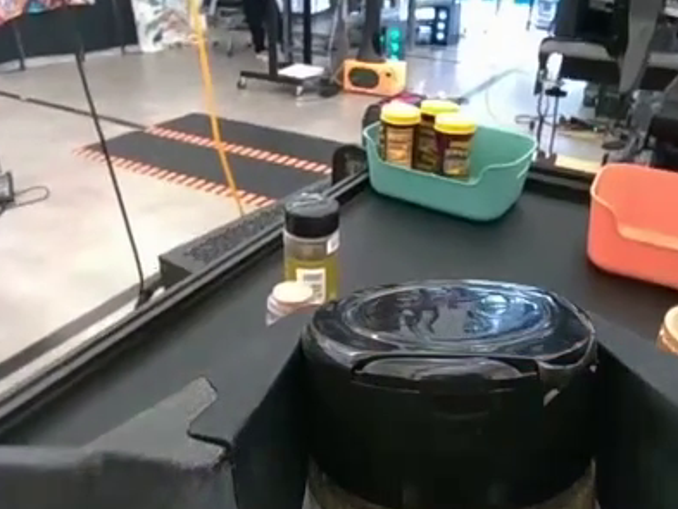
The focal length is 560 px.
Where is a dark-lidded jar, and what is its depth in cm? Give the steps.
Pixel: (449, 347)
Endpoints: (309, 412), (597, 412)
Size in pixels = 597 - 309 = 288 px
Physical size: about 4.3 cm
Distance = focal length * physical size / size in pixels = 560 * 4.3 / 288 = 8.4 cm
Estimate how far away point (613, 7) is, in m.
0.364
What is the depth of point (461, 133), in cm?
67.3
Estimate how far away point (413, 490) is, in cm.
7.8
